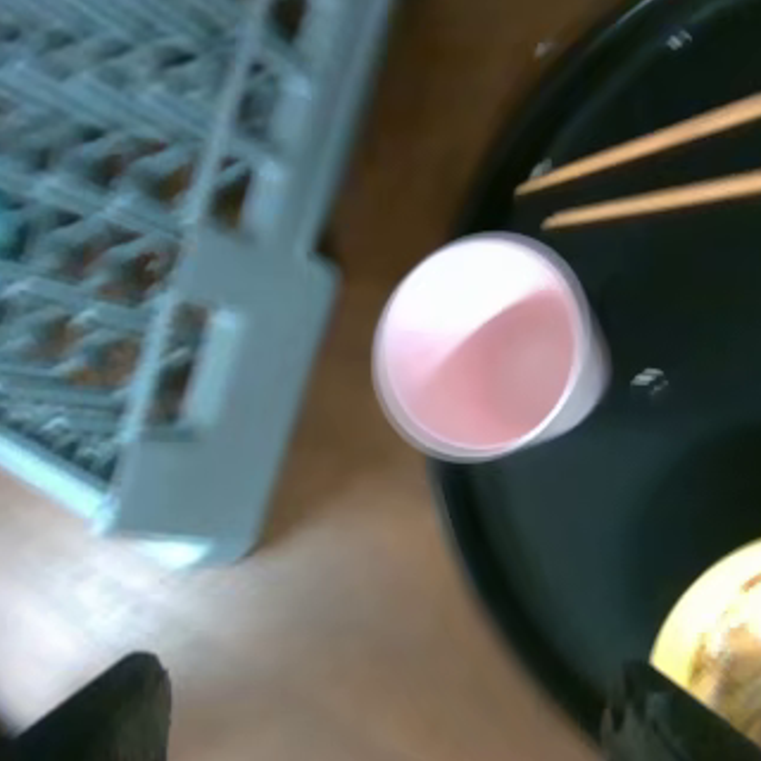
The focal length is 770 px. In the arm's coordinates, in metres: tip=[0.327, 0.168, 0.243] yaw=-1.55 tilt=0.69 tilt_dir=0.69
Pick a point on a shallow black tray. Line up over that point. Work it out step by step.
Shallow black tray: at (702, 464)
Spot straight below the gripper: (661, 550)
Error right in the image ≈ 0.017 m
Error up in the image ≈ 0.035 m
Image right, in the arm's axes = (cos(yaw), sin(yaw)) = (cos(-1.55), sin(-1.55)) = (0.021, -1.000)
Image up, in the arm's axes = (-sin(yaw), cos(yaw)) = (1.000, 0.021)
Move = error right × image right + error up × image up = 0.017 × (0.021, -1.000) + 0.035 × (1.000, 0.021) = (0.035, -0.016) m
Target = tip + move = (0.327, 0.168) + (0.035, -0.016) = (0.362, 0.152) m
Distance to move = √(0.035² + (-0.016)²) = 0.038 m
Lined up to begin with (within 0.02 m)? 0.038 ≥ 0.02, so no
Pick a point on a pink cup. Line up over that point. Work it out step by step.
Pink cup: at (491, 362)
Spot straight below the gripper: (661, 550)
Error right in the image ≈ -0.056 m
Error up in the image ≈ 0.074 m
Image right, in the arm's axes = (cos(yaw), sin(yaw)) = (cos(-1.55), sin(-1.55)) = (0.021, -1.000)
Image up, in the arm's axes = (-sin(yaw), cos(yaw)) = (1.000, 0.021)
Move = error right × image right + error up × image up = -0.056 × (0.021, -1.000) + 0.074 × (1.000, 0.021) = (0.073, 0.058) m
Target = tip + move = (0.327, 0.168) + (0.073, 0.058) = (0.400, 0.226) m
Distance to move = √(0.073² + 0.058²) = 0.093 m
Lined up to begin with (within 0.02 m)? 0.093 ≥ 0.02, so no
